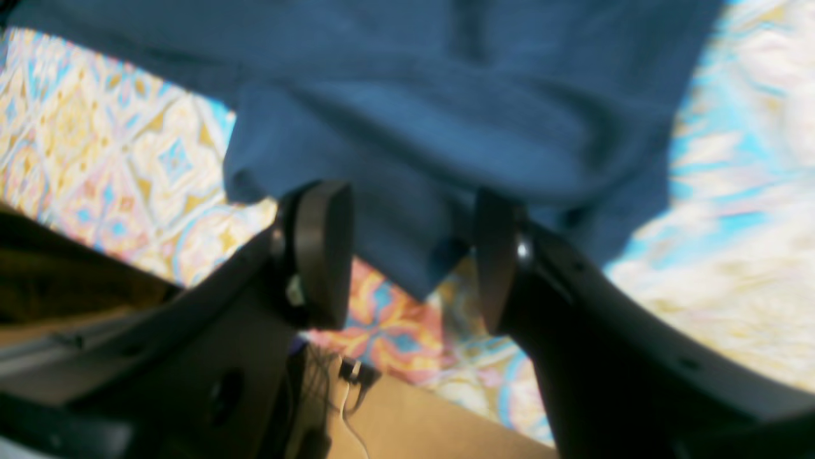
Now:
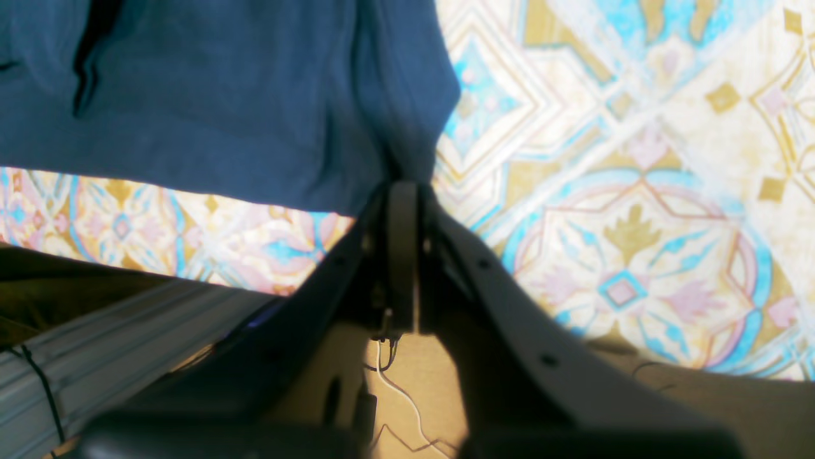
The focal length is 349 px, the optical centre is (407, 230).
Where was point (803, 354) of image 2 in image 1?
out of view
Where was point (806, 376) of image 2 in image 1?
out of view
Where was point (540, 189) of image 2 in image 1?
hidden
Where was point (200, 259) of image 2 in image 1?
hidden
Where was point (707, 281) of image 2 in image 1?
hidden
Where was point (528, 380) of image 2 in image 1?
on the gripper
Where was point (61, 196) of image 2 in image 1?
[171, 229]
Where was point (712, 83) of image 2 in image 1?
[657, 292]
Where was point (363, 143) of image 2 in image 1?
[427, 265]
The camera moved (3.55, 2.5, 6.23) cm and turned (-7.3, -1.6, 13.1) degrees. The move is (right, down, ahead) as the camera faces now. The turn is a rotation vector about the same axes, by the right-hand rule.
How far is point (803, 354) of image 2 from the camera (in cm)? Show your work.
In image 1: out of view, so can't triangulate
Estimated depth ~ 11.7 cm
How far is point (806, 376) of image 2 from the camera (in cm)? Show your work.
In image 1: out of view, so can't triangulate
Estimated depth ~ 11.9 cm
